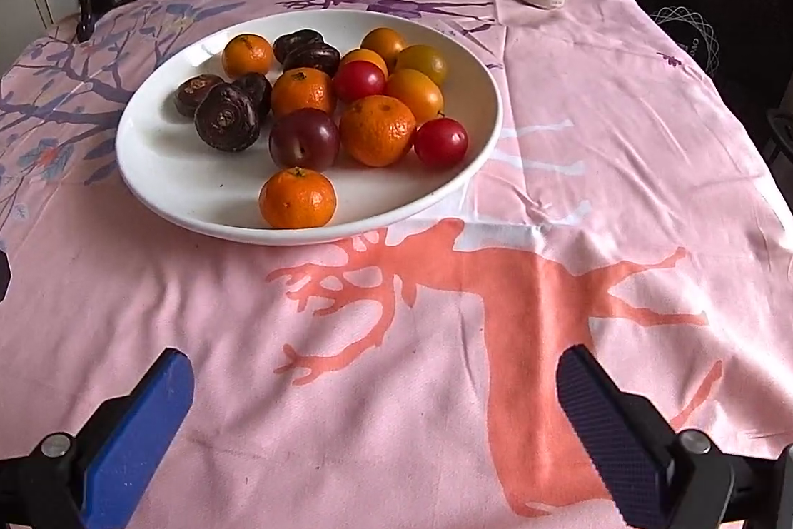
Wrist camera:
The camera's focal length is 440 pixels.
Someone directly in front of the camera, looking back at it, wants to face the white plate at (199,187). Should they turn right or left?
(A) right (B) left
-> A
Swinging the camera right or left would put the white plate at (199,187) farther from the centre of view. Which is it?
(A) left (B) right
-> B
